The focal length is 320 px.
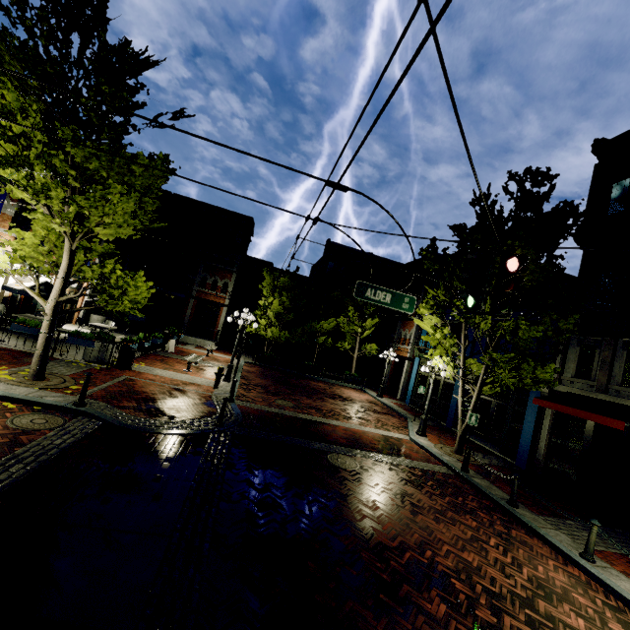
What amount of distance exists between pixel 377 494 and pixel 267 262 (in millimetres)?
32334

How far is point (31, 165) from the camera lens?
708cm

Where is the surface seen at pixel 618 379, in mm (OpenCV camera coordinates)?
(10590, 2248, 10984)

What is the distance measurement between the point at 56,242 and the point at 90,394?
459 centimetres

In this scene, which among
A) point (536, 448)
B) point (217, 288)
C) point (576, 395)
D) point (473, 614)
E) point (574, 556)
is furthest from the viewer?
point (217, 288)

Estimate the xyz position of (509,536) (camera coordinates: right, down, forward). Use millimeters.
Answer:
(4458, 5090, 7223)

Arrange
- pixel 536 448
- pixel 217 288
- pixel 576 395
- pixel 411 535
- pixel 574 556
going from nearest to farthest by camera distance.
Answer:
pixel 411 535, pixel 574 556, pixel 576 395, pixel 536 448, pixel 217 288

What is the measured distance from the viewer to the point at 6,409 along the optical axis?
284 inches

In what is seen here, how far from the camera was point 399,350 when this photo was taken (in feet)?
89.6

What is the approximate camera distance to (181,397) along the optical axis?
36.1ft

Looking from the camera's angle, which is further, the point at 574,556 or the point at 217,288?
the point at 217,288

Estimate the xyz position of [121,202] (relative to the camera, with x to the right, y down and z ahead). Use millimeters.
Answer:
(-5076, -2958, 8266)

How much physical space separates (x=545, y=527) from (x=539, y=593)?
10.2ft

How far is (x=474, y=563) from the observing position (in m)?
5.85

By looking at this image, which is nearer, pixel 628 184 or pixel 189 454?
pixel 189 454

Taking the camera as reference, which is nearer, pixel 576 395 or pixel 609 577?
pixel 609 577

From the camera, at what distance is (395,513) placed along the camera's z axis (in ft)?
22.9

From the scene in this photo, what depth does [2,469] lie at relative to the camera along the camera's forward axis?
5.13 m

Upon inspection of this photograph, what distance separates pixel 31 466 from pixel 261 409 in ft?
25.0

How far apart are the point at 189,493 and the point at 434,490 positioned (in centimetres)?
660

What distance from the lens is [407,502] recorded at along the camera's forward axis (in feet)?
25.0

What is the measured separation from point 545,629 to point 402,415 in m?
14.0

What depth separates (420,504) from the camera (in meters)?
7.72
